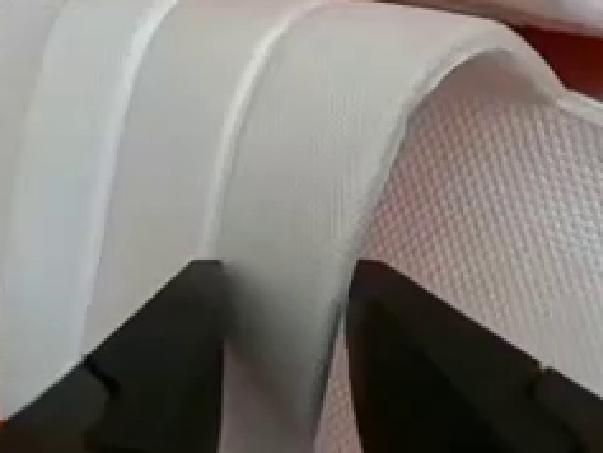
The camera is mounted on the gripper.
1. Say how much deeper the surface at (507, 92) sits than the surface at (517, 383). Answer in a sentence.
I'd say 6.8 cm.
2. depth of the surface at (329, 120)
Tell me briefly.
10.9 cm, roughly.
3. For this image, determine the depth of the surface at (342, 113). Answer in a sentence.
It's about 10.9 cm away.
4. Looking at this photo, is the surface at (128, 92) farther from the camera than the surface at (530, 288)? Answer yes or no.
No.
5. How far into the scene is the surface at (189, 77), counting from the camera? Answer in a sentence.
It's about 12.2 cm away.
